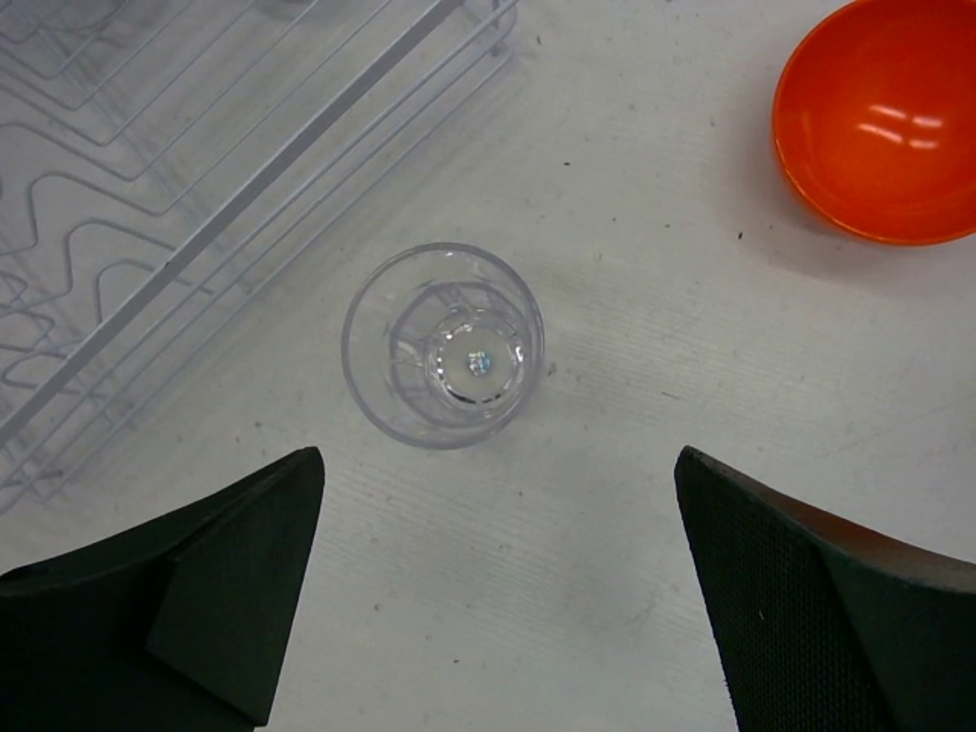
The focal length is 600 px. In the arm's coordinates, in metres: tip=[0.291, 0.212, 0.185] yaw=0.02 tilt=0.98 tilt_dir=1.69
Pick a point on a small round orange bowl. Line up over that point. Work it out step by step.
Small round orange bowl: pixel (882, 115)
Going straight down, the gripper lands at: (548, 440)
Gap right in the picture ≈ 0.160 m
Gap up in the picture ≈ 0.151 m
Picture right, in the arm's axes = (cos(yaw), sin(yaw)) = (cos(0.02), sin(0.02)) = (1.000, 0.020)
Picture up, in the arm's axes = (-sin(yaw), cos(yaw)) = (-0.020, 1.000)
Move = gap right × picture right + gap up × picture up = 0.160 × (1.000, 0.020) + 0.151 × (-0.020, 1.000) = (0.157, 0.154) m
Target = tip + move = (0.291, 0.212) + (0.157, 0.154) = (0.448, 0.366) m
Length of the move = √(0.157² + 0.154²) = 0.220 m
Lined up to begin with (within 0.02 m)? 0.220 ≥ 0.02, so no
